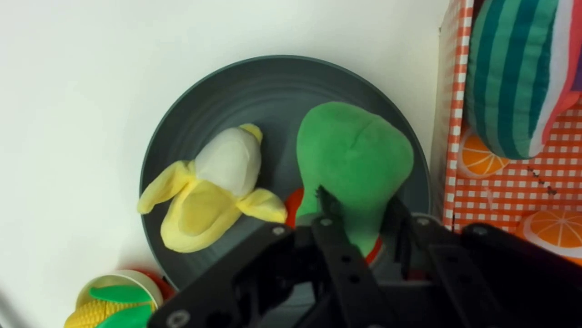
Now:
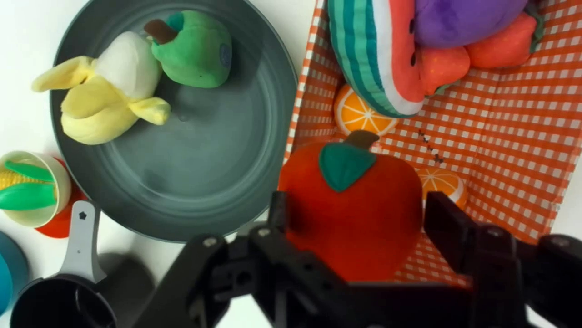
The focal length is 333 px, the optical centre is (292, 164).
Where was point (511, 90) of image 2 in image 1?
out of view
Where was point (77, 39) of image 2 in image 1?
[161, 143]
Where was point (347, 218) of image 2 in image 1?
out of view
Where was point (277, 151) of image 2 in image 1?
hidden
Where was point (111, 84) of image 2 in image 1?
[219, 187]
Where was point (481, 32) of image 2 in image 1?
out of view
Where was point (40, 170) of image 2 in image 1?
[130, 290]
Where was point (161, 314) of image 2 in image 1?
on the gripper
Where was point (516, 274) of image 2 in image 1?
on the gripper
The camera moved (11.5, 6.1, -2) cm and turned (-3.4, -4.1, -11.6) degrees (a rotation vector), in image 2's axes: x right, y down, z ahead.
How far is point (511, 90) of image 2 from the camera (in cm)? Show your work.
Same point in image 1: out of view, so can't triangulate
Depth by eye ≈ 27.2 cm
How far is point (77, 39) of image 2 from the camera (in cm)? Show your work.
Same point in image 1: (161, 143)
Lens distortion: small
With the camera's turn undone = (161, 143) rotated by (3.4, 4.1, 11.6) degrees = (195, 101)
Shift in x = 195 − 77 = 118 px
Pixels from centre = 195 − 292 = -97 px
Depth = (focal length × move right − pixels from centre × move ahead) / shift = (333 × 11.5 − (-97) × (-2)) / 118 = (3829.5 − 194) / 118 = 3635.5 / 118 = 30.8 cm
